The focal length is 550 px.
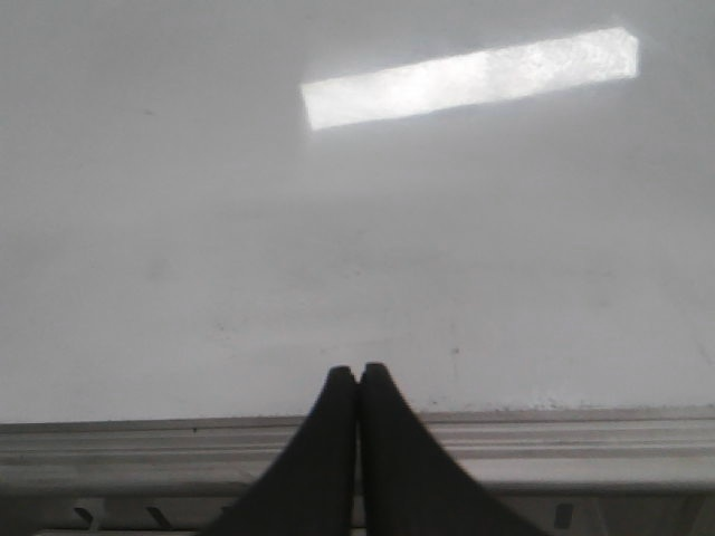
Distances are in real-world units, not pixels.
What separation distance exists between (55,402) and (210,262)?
0.07 meters

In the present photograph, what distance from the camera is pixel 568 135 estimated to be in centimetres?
18.5

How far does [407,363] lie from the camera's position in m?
0.17

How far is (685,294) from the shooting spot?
0.555 ft

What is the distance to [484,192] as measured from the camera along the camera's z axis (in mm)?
184

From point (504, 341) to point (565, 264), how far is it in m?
0.03

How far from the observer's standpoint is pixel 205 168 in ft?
0.64

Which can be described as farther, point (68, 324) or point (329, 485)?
point (68, 324)

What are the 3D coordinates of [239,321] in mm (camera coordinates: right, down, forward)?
(-41, 22, 183)

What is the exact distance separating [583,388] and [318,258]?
0.09m

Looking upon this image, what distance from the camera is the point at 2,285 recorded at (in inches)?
7.66

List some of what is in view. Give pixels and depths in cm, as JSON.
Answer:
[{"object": "board", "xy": [222, 328], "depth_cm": 18.3}]

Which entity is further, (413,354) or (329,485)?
(413,354)

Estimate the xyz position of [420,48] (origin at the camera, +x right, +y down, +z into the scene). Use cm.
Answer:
(2.0, -7.2, 19.1)

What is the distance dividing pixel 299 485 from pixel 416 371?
0.10 meters

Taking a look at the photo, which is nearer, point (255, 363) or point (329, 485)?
point (329, 485)

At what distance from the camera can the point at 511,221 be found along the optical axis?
18.1 cm

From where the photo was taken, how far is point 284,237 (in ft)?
0.62
